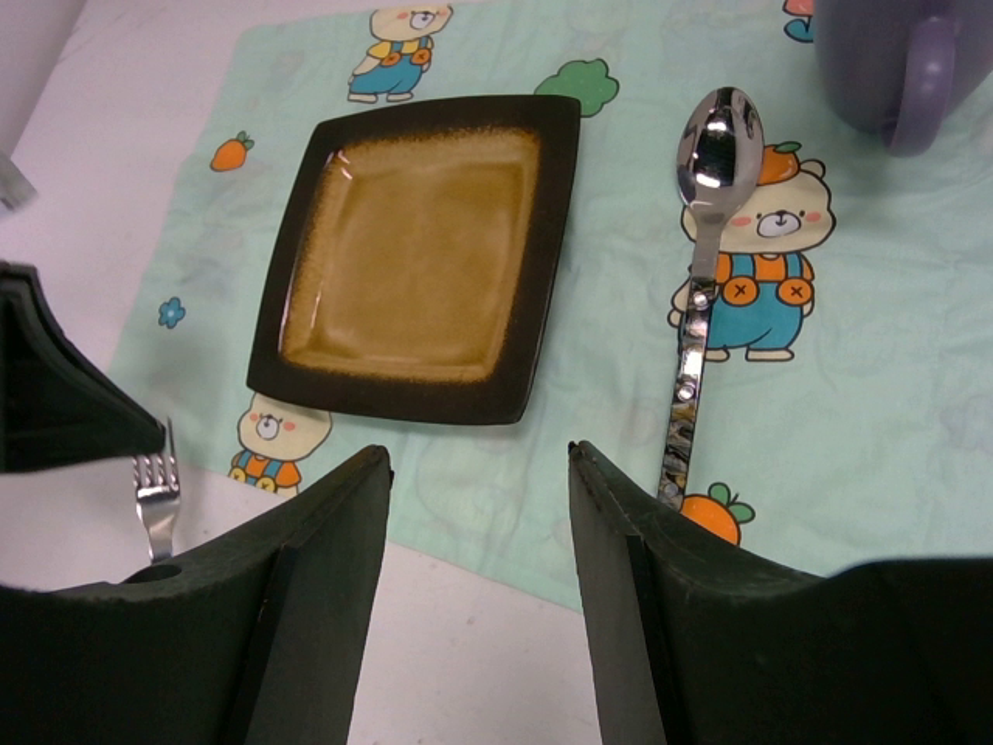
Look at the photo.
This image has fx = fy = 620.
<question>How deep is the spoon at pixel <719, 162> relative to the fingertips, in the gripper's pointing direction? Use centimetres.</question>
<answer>19.3</answer>
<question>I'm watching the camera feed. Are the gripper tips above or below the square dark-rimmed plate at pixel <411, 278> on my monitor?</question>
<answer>Below.</answer>
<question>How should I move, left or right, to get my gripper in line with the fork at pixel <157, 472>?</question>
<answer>left</answer>
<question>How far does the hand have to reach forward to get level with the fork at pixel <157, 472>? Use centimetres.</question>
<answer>12.6</answer>
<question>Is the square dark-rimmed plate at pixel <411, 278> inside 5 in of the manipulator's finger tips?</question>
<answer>No.</answer>
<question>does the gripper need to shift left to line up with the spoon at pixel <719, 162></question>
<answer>No.</answer>
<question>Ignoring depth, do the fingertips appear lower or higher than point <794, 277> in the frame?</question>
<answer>Lower.</answer>
